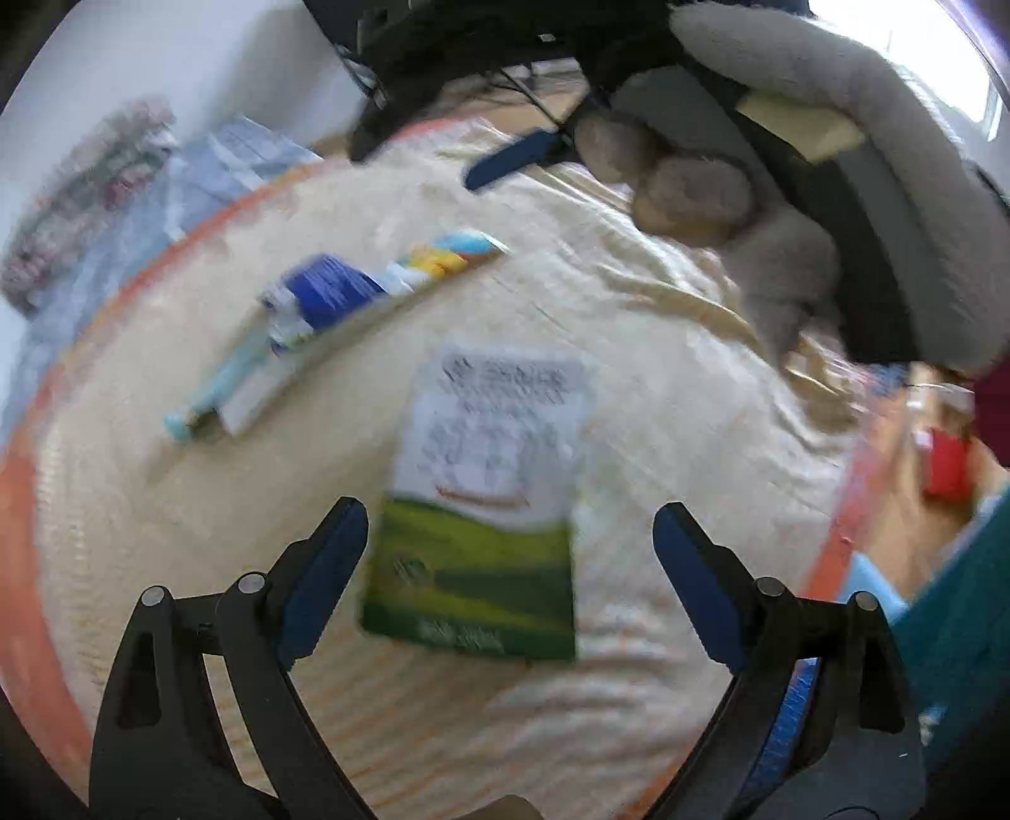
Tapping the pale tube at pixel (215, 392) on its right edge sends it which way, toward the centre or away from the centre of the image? away from the centre
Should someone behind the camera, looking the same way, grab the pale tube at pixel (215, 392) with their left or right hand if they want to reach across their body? right
